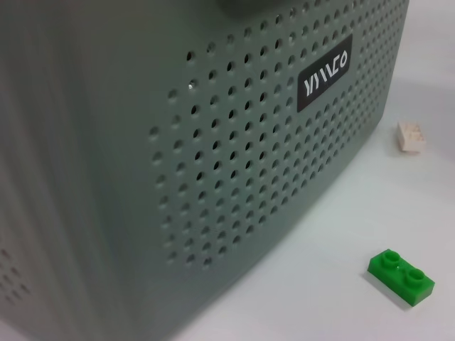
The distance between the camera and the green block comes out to twenty-four centimetres.
